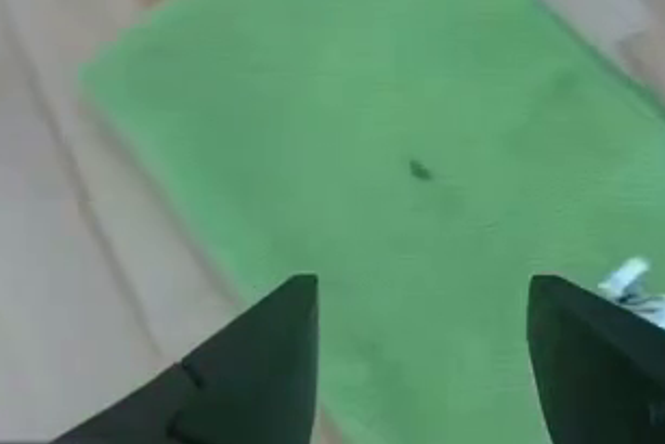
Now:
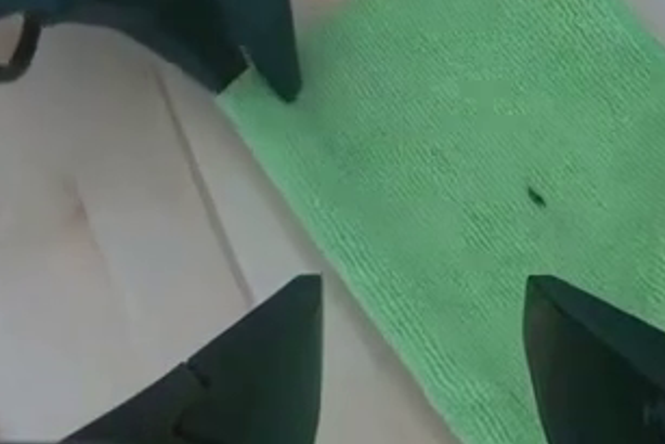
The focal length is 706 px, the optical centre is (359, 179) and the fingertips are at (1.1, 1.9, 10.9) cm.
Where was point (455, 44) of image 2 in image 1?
[342, 13]
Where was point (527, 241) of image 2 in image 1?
[411, 218]
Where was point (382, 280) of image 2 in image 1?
[262, 263]
